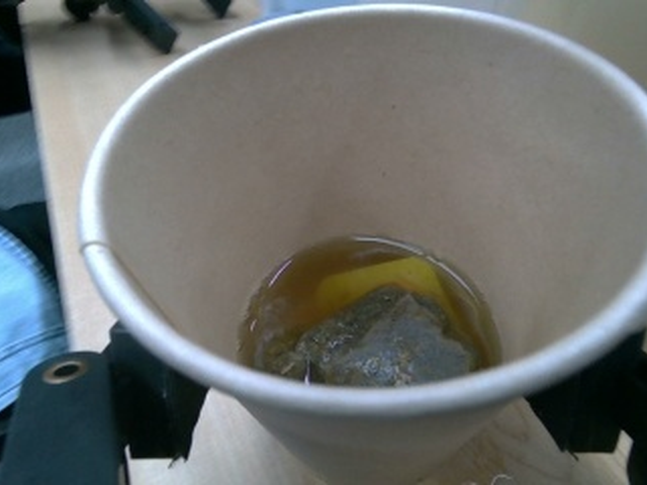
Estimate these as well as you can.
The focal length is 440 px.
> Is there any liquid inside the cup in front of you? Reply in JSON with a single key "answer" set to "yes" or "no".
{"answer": "yes"}
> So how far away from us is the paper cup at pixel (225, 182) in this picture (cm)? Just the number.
9.7
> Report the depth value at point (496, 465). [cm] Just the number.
12.5
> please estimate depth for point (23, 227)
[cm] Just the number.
28.4
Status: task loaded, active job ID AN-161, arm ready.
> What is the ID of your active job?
AN-161
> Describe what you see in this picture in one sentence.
A beige paper cup sits between black gripper fingers over a light wooden surface, holding a little brown liquid with a soaked tea bag and a yellow tag in it.
